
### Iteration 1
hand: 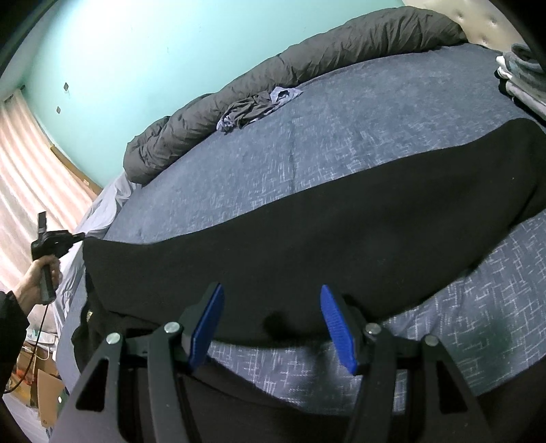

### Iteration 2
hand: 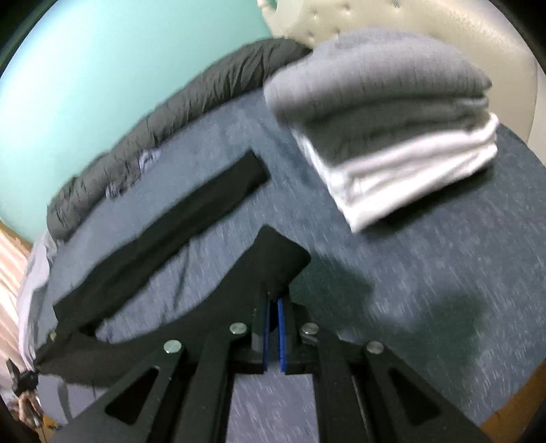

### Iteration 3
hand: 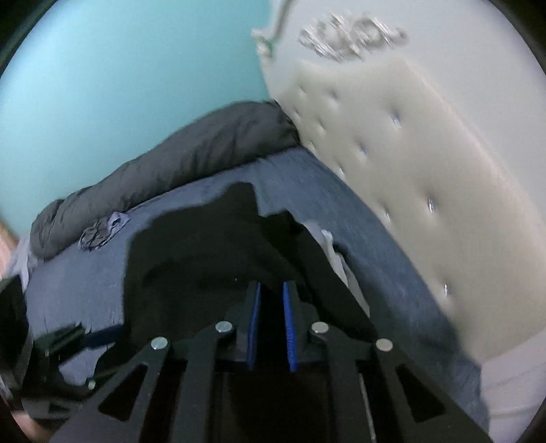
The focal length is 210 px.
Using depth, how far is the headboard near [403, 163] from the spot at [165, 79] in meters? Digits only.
1.034

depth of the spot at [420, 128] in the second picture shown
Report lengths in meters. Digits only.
0.143

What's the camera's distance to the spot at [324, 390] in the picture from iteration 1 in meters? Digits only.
0.117

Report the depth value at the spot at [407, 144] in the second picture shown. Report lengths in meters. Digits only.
0.152

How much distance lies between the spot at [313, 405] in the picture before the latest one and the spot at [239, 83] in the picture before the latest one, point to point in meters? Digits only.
0.942

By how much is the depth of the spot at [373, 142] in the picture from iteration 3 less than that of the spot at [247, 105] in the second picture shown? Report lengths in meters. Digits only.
0.312

